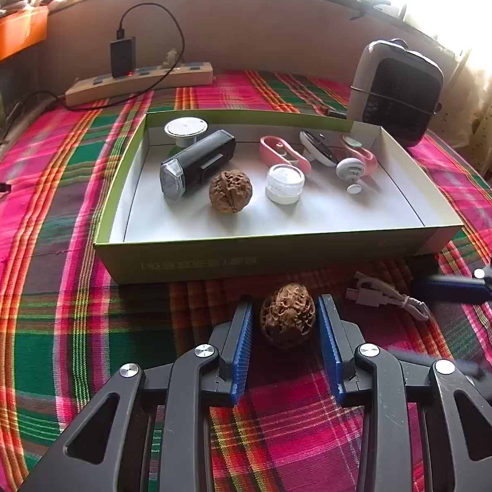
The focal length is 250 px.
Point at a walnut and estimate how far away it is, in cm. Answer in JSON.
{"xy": [288, 316], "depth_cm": 10.2}
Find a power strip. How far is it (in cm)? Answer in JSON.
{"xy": [105, 86], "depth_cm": 26.4}
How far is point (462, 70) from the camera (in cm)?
49.3
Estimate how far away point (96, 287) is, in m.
0.114
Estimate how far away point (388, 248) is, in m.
0.152
